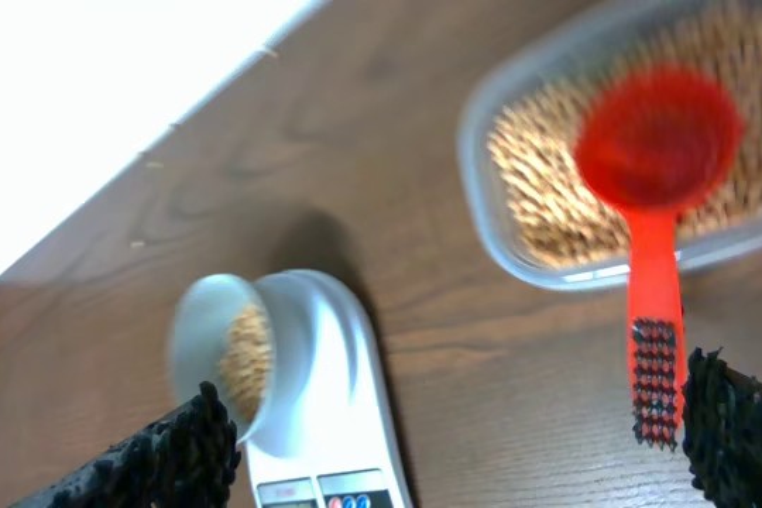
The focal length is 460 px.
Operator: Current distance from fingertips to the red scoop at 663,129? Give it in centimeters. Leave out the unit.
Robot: 16.9
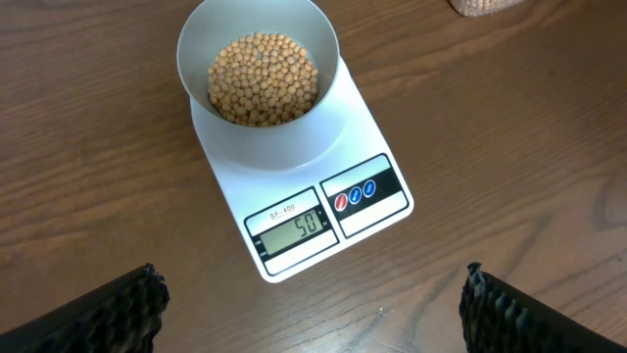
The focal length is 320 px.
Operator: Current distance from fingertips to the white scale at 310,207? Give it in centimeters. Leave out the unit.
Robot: 18.6
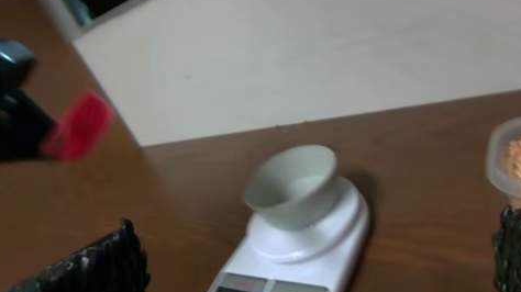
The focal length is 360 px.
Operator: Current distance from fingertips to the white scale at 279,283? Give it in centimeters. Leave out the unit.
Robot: 30.6
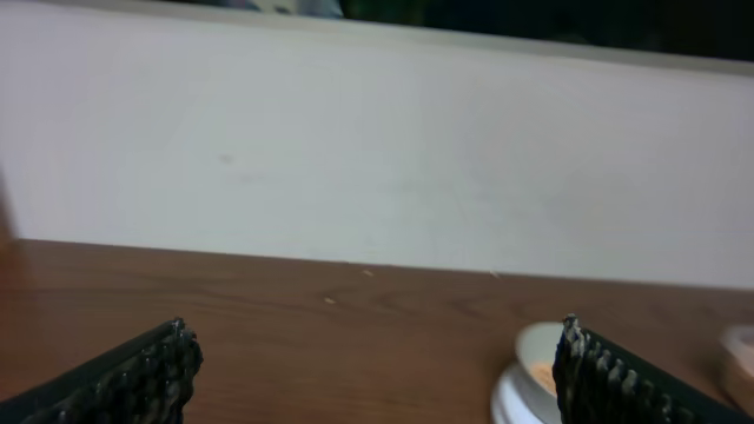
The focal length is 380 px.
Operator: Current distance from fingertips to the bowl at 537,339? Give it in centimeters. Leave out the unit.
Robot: 37.4
